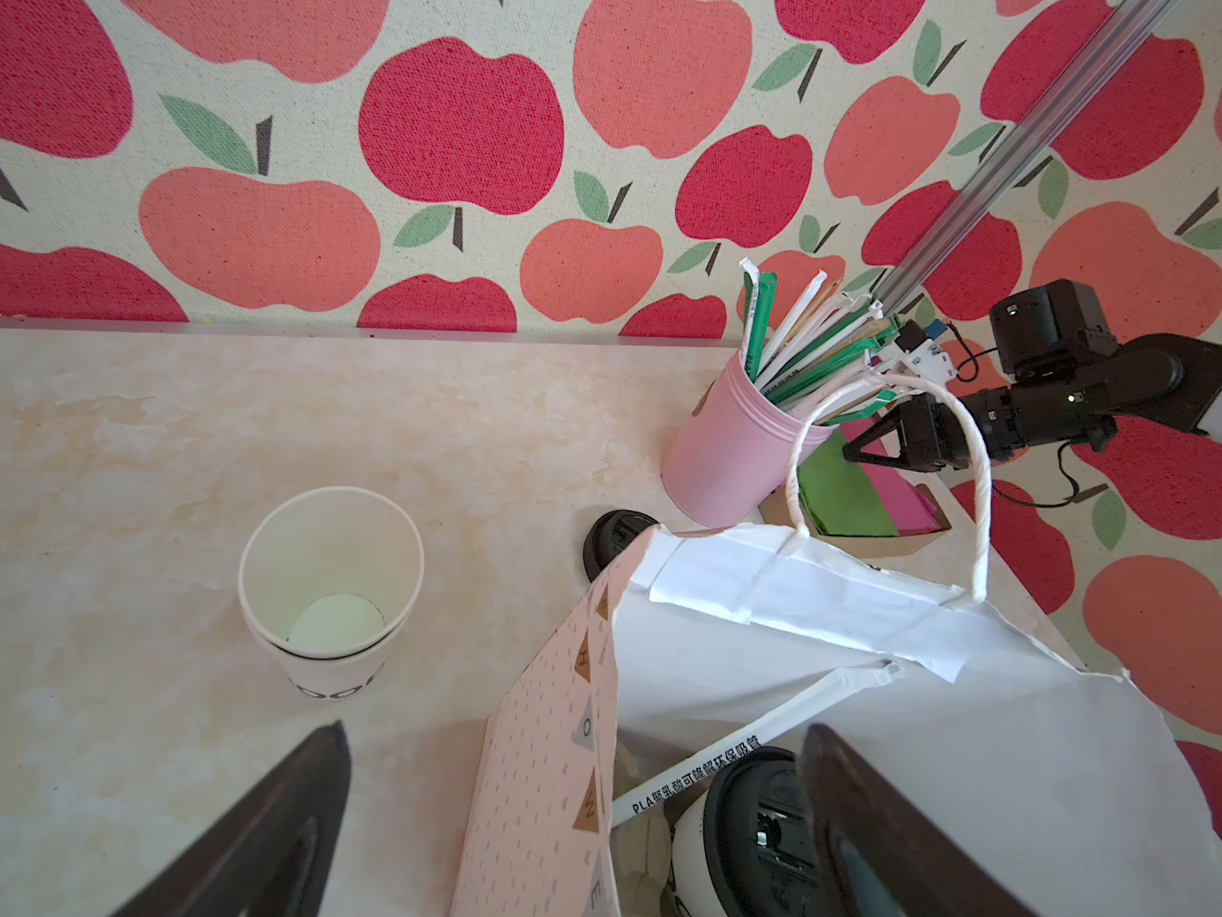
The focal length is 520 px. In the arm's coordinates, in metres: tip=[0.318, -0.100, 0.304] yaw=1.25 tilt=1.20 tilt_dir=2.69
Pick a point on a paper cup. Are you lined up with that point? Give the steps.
Paper cup: at (334, 551)
Going straight down, the gripper lands at: (413, 874)
Gap right in the image ≈ -0.084 m
Gap up in the image ≈ 0.145 m
Image right, in the arm's axes = (cos(yaw), sin(yaw)) = (cos(1.25), sin(1.25)) = (0.315, 0.949)
Image up, in the arm's axes = (-sin(yaw), cos(yaw)) = (-0.949, 0.315)
Move = gap right × image right + gap up × image up = -0.084 × (0.315, 0.949) + 0.145 × (-0.949, 0.315) = (-0.164, -0.034) m
New position = tip + move = (0.318, -0.100) + (-0.164, -0.034) = (0.154, -0.134) m
Distance to move = √((-0.164)² + (-0.034)²) = 0.167 m
Lined up (within 0.02 m)? 0.167 ≥ 0.02, so no
